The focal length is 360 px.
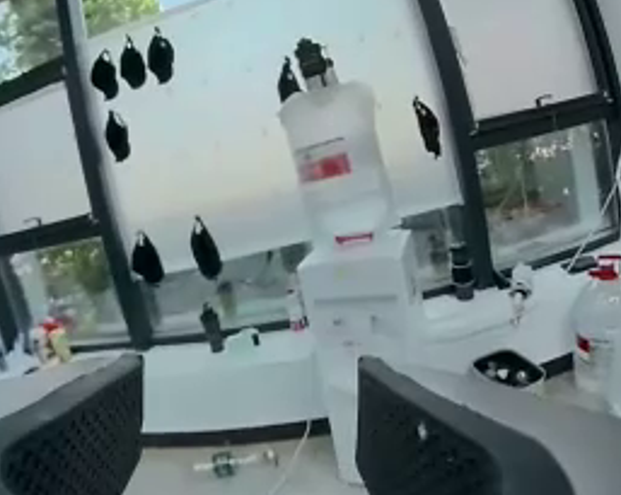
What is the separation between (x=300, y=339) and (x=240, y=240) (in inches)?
20.71

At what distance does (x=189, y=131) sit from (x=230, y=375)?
109.9 cm

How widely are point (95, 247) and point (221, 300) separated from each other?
711 mm

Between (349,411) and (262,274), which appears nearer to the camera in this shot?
(349,411)

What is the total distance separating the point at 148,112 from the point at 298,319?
1196mm

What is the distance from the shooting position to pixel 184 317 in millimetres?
1781

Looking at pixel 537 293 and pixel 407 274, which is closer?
pixel 407 274

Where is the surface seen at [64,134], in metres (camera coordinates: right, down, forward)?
(-1.229, -0.546, 1.501)

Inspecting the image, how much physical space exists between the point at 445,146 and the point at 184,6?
139.2 cm

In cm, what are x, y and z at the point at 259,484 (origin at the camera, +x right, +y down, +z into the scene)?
(-16.2, 90.6, 129.6)

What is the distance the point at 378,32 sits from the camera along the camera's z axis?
1489 mm

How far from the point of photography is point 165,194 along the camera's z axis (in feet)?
5.36

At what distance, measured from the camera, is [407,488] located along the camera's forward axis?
8.3 centimetres

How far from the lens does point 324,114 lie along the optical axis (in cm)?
94.8

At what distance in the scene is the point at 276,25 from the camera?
1.47 meters

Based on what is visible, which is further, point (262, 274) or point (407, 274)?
point (262, 274)

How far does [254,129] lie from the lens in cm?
157.6

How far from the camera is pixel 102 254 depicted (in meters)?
1.69

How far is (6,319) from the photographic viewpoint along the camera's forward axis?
5.658 feet

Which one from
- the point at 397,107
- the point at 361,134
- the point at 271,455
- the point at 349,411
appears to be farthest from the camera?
the point at 397,107

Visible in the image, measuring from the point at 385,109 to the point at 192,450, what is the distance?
5.738 feet

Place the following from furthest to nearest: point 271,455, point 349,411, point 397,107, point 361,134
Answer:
point 397,107 → point 271,455 → point 349,411 → point 361,134

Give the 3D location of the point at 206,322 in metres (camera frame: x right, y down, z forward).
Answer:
(-0.454, 0.345, 1.594)
